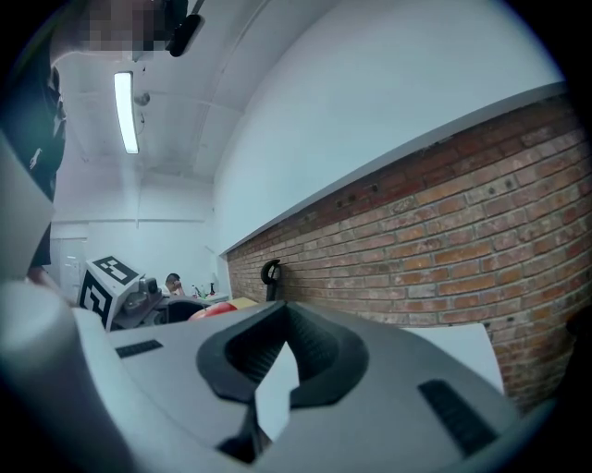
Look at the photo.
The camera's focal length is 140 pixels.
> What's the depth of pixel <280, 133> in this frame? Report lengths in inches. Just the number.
31.8
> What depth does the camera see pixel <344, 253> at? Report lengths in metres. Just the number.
0.666
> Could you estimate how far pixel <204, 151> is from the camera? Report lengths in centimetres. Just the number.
178.1
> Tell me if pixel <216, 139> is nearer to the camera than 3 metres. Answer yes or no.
Yes
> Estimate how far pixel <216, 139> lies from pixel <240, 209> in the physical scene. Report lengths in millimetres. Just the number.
1340
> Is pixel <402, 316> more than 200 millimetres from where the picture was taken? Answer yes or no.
Yes
